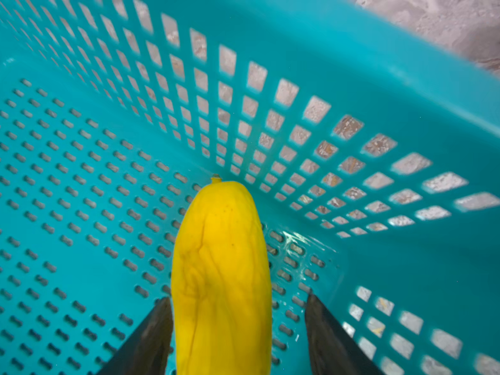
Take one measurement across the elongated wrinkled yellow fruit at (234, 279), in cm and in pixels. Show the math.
Real size ≈ 5.2 cm
Endpoints: (171, 279), (270, 279)
Size in the image = 270 - 171 = 99 px
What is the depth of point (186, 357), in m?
0.105
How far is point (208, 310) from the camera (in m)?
0.101
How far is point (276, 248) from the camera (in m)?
0.141
